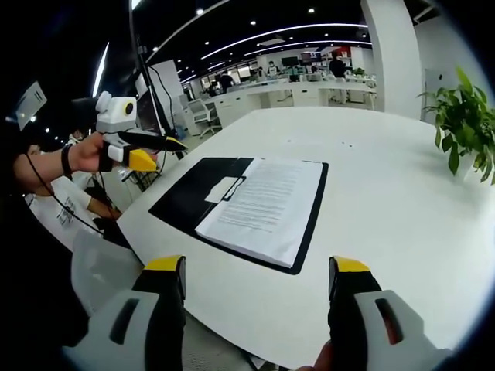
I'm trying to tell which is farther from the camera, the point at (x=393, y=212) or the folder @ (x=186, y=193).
the folder @ (x=186, y=193)

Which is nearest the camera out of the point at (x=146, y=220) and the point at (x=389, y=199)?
the point at (x=389, y=199)

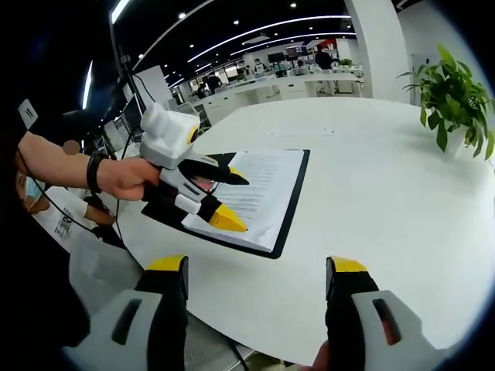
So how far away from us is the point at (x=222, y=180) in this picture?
approx. 11.0 inches

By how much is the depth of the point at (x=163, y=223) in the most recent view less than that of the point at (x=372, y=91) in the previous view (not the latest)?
44.3 inches

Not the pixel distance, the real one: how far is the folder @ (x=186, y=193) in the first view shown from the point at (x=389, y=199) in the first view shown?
approx. 21.7 inches

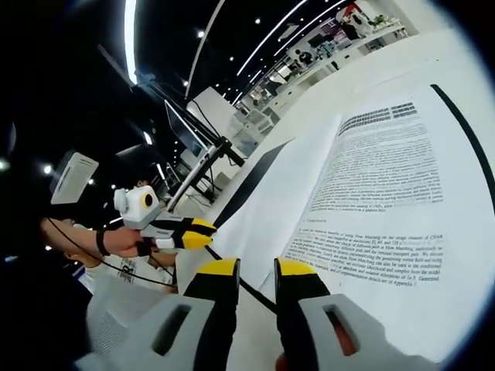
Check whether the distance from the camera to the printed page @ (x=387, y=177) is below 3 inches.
no

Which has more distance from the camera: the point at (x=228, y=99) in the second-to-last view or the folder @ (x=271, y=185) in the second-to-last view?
the point at (x=228, y=99) in the second-to-last view

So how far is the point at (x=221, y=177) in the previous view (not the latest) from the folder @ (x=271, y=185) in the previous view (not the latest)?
approx. 4.8 inches

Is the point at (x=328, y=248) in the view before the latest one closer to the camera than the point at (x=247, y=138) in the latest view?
yes

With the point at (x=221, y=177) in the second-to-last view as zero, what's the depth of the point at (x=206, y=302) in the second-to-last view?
approx. -2.9 inches

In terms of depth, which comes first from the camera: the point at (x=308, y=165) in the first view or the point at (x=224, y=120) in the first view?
the point at (x=308, y=165) in the first view

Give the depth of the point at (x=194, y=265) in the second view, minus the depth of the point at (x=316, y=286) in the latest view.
7.6 inches

